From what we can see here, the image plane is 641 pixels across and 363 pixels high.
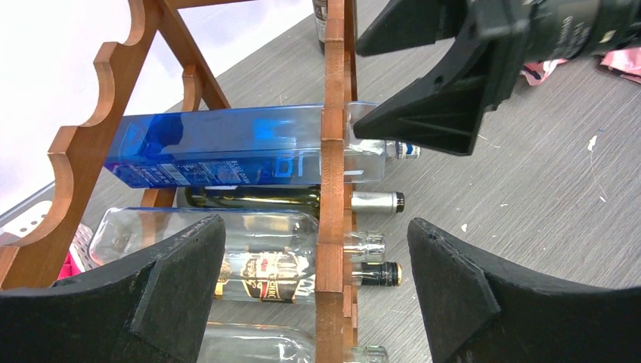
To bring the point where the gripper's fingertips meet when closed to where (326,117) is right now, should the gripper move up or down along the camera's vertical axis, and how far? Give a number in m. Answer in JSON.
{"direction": "up", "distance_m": 0.062}

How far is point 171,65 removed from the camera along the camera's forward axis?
0.59 meters

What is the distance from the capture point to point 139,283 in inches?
3.12

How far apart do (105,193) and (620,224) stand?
2.457 feet

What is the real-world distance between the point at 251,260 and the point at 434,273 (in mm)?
266

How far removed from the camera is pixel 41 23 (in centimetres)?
44.1

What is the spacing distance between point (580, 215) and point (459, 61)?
1.279 feet

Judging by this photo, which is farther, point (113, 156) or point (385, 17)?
point (113, 156)

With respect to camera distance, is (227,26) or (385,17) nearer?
(385,17)

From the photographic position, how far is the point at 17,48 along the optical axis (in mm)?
443

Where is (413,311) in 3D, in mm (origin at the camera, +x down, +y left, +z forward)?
(155, -113, 394)

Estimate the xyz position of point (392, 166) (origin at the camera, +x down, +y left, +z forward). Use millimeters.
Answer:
(-25, -109, 491)

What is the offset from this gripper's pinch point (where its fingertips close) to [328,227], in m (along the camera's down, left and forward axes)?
(0.008, -0.007, 0.048)

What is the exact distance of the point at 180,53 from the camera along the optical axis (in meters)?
0.42

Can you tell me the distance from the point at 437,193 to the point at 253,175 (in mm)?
271

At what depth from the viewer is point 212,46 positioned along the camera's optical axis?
62.0 centimetres

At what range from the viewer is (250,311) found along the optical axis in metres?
0.42

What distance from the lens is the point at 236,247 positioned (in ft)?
1.16

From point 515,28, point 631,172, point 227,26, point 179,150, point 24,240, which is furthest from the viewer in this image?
point 227,26

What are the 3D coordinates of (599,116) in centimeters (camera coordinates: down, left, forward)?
(-10.0, -41.8, 48.2)

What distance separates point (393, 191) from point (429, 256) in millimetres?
360

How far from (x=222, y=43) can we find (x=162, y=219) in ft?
1.46

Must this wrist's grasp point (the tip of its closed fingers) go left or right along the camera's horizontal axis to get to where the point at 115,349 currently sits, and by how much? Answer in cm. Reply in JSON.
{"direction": "left", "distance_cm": 4.2}

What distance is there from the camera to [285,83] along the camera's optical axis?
60.1 cm

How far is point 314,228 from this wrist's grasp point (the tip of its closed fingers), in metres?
0.16

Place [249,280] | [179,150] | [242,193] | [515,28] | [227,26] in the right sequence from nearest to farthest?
[515,28] < [179,150] < [249,280] < [242,193] < [227,26]
